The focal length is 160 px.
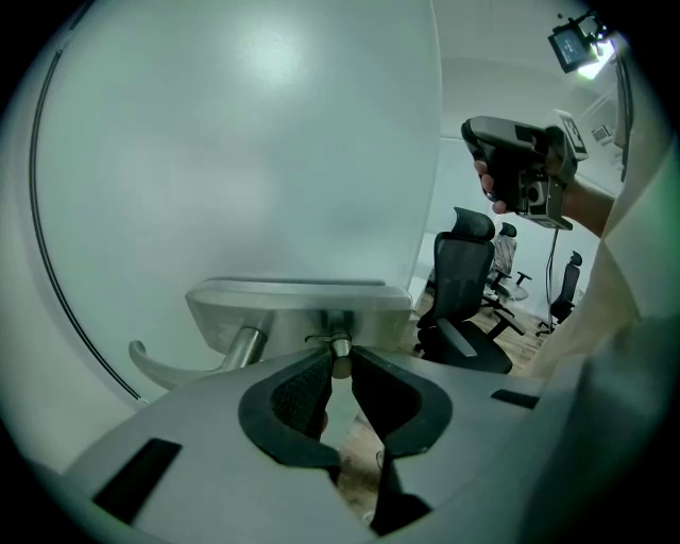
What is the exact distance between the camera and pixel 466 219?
0.68 meters

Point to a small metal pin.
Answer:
[341, 359]

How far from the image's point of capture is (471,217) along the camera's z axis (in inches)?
26.66

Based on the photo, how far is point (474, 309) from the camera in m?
0.83

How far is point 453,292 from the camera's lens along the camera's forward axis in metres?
0.77

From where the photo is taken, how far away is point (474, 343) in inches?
28.60

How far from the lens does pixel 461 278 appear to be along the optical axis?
76.1 centimetres

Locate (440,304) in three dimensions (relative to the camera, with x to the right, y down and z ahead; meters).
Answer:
(0.530, 0.182, 0.761)

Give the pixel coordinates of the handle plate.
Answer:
(302, 309)

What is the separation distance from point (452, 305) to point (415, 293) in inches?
12.76

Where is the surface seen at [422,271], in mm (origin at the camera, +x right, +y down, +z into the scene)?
(475, 8, 870)

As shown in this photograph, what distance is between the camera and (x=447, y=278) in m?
0.74

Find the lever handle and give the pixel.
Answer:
(171, 374)

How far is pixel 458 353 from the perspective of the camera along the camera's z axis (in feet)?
1.62
